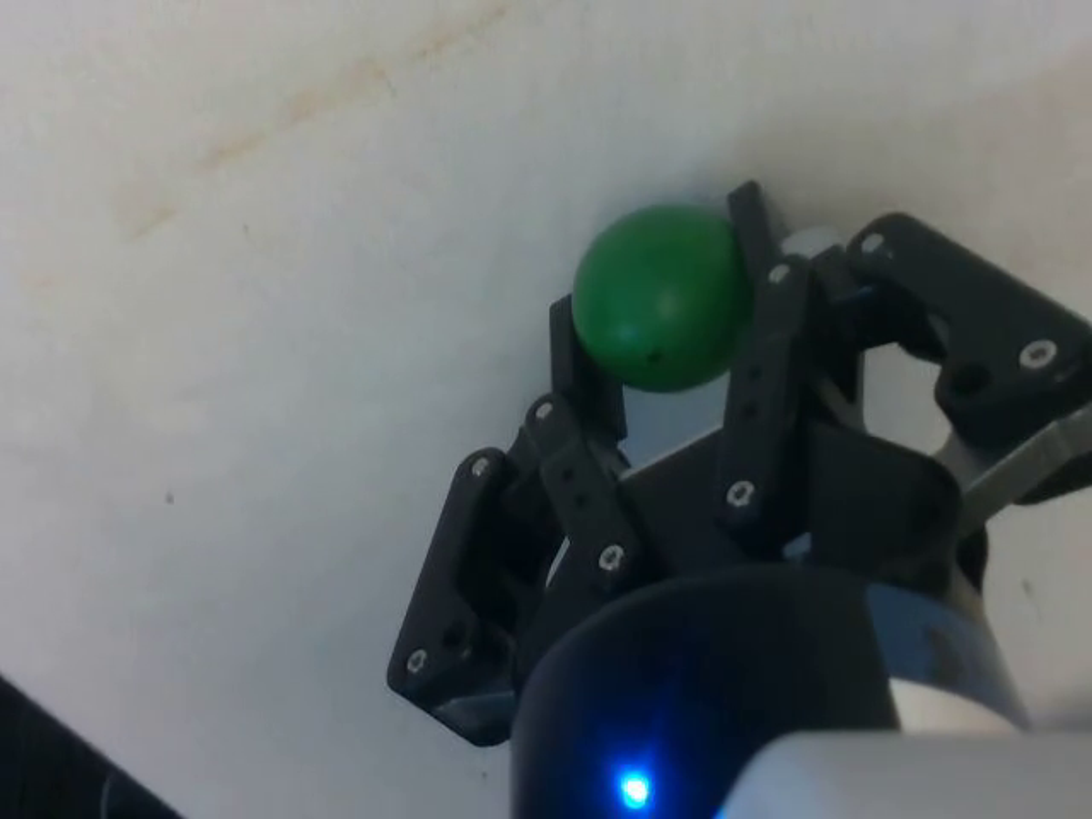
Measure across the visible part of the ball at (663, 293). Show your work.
True size ~ 4.2 cm
Edge pixels: (663, 205), (663, 391)
Size in the image = 391 - 205 = 186 px
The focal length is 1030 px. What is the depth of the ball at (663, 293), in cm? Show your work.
Distance from the camera = focal length * true size / size in the image = 1030 * 4.2 / 186 = 23.3 cm
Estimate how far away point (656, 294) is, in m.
0.218
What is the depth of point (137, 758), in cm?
49.7
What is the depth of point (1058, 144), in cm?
23.3
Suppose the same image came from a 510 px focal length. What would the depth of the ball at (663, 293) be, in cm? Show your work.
Distance from the camera = focal length * true size / size in the image = 510 * 4.2 / 186 = 11.5 cm
